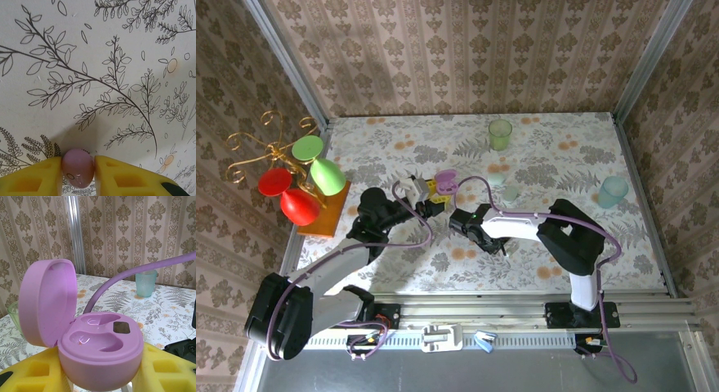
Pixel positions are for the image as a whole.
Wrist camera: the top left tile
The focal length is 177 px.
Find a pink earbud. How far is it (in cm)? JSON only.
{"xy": [77, 165], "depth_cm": 8.5}
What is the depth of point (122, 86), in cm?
9.3
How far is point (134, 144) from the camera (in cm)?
12.1
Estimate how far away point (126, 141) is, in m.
0.11
